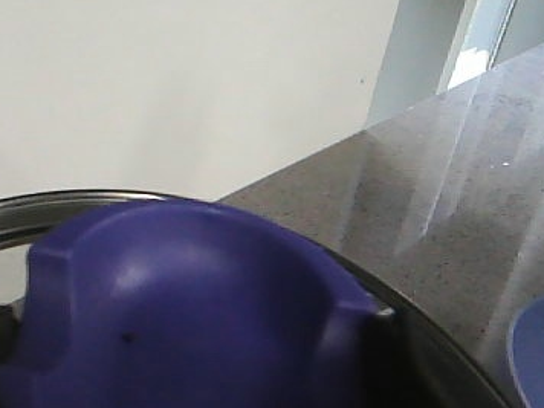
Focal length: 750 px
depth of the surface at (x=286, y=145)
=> Maybe 28.2 inches.
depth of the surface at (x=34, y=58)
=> Maybe 16.2 inches.
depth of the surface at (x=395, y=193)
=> Maybe 28.4 inches.
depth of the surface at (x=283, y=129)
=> Maybe 27.4 inches.
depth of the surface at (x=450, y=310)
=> Maybe 23.0 inches.
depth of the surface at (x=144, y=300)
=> Maybe 4.8 inches.
